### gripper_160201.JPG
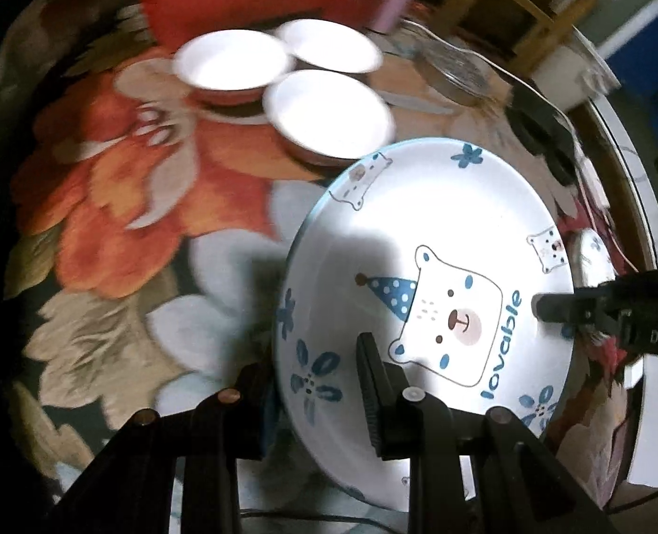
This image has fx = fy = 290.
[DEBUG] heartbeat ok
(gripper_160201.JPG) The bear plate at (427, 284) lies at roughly 5in from the camera.
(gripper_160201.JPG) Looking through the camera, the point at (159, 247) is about 8in away.
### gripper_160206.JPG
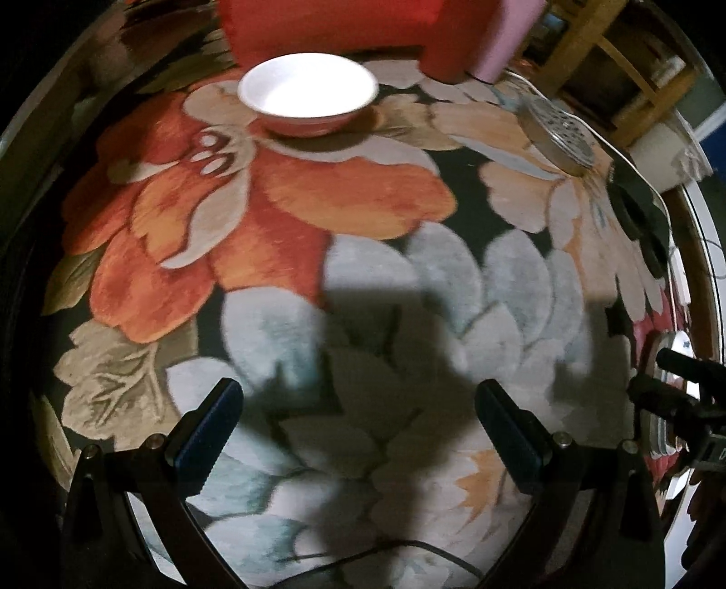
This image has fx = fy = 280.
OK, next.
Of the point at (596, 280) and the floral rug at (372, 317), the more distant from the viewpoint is the point at (596, 280).
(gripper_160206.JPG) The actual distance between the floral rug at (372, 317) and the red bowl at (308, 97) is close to 8in.
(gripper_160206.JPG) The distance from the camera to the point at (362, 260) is 8in.
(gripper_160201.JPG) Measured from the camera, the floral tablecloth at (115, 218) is 8in away.
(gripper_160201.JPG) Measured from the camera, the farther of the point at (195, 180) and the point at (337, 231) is the point at (195, 180).
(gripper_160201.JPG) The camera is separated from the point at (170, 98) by 9in.
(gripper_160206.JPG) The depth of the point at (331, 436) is 6in.
